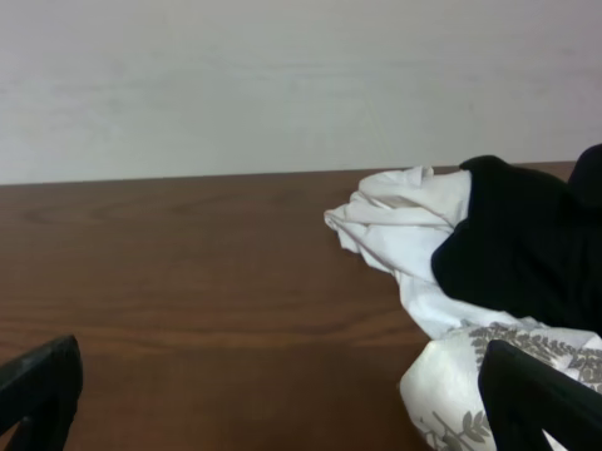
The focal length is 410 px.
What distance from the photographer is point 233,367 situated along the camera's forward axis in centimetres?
30.6

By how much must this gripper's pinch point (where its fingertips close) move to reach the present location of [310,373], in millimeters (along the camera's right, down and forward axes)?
(12, 75, 206)

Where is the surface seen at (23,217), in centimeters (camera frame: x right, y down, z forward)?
(-36.7, -1.1, 51.5)

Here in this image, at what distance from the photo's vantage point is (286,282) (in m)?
0.394

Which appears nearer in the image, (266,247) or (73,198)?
(266,247)

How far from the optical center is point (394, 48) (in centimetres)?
54.0

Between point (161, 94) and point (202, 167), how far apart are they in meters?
0.118

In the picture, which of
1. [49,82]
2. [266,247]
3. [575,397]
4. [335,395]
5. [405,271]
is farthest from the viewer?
[49,82]

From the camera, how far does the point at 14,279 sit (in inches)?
15.69

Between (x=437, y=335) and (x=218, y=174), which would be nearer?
(x=437, y=335)

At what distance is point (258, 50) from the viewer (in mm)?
532

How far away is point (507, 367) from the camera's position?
8.8 cm

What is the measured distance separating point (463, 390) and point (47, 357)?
0.222 meters

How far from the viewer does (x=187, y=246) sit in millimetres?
451

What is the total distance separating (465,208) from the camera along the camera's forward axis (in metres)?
0.381

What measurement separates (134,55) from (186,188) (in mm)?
190

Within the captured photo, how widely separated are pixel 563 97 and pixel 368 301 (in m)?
0.452

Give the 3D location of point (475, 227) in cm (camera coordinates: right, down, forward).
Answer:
(15.4, 0.2, 36.7)

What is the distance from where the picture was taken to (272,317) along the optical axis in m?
0.353

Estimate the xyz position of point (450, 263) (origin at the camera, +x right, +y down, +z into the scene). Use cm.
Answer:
(12.7, 3.3, 35.4)

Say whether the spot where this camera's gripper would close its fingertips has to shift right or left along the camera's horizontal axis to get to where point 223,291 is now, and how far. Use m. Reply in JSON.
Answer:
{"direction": "left", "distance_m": 0.068}

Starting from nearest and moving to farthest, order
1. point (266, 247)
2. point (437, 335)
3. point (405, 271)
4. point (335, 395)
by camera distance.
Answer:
point (335, 395)
point (437, 335)
point (405, 271)
point (266, 247)

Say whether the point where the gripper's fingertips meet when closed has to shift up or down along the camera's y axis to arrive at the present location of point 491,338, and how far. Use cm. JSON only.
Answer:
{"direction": "down", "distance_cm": 3.8}

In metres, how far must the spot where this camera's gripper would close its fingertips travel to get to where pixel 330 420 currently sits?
0.200

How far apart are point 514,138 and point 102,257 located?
0.586 m

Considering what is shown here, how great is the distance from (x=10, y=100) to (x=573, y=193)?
689 millimetres
